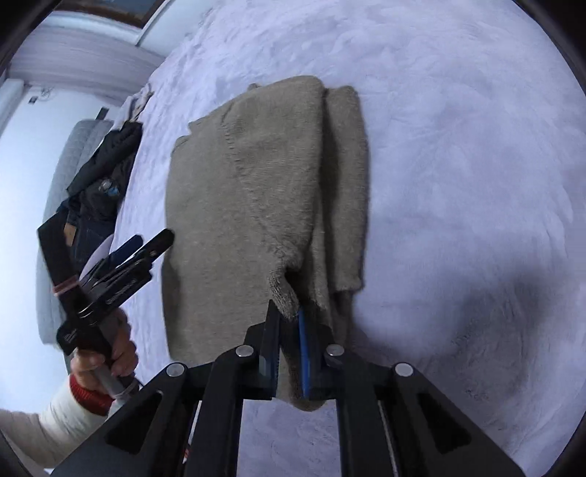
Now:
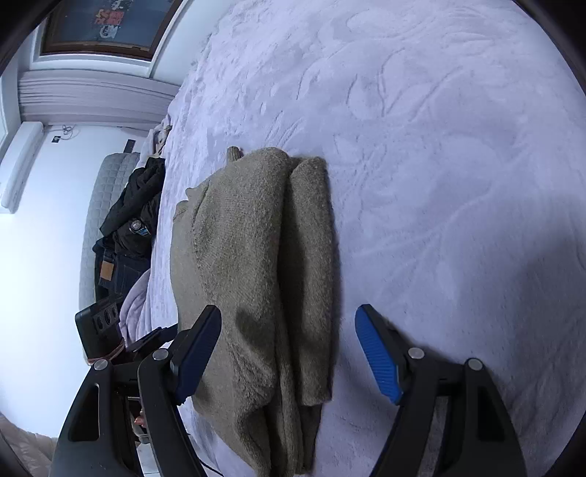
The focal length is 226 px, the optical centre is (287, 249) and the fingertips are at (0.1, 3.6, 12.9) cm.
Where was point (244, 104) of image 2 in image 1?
[270, 53]
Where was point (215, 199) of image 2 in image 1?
[251, 104]
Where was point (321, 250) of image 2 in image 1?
[359, 142]
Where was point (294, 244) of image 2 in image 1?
[331, 140]
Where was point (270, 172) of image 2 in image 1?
[313, 85]
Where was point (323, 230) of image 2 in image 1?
[360, 130]
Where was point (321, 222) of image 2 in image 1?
[358, 124]
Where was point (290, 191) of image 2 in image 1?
[330, 105]
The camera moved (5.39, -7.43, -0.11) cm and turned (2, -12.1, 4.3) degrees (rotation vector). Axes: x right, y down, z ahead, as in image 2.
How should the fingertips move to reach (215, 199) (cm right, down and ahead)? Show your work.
Same point in image 1: (251, 104)
Lens distortion: too large to triangulate
Depth ≈ 18.2 cm
Right of the camera ≈ -6.1 cm
Down from the camera ≈ -4.2 cm
Offset = (right, down, depth) − fingertips = (-6.1, -4.2, 18.2) − (0.1, 3.6, 12.9) = (-6.2, -7.8, 5.3) cm
Is that point where the fingertips would close? no
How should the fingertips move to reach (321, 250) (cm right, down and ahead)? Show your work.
Same point in image 1: (359, 142)
Lens distortion: too large to triangulate
Depth ≈ 12.9 cm
Right of the camera = (x − centre x) × depth ÷ focal length = (321 − 287) × 12.9 ÷ 226 = 1.9 cm
Down from the camera = (y − centre y) × depth ÷ focal length = (250 − 249) × 12.9 ÷ 226 = 0.1 cm
Offset = (right, down, depth) − fingertips = (1.9, 0.1, 12.9) − (0.1, 3.6, 12.9) = (1.8, -3.5, 0.0) cm
Is that point where the fingertips would close? no
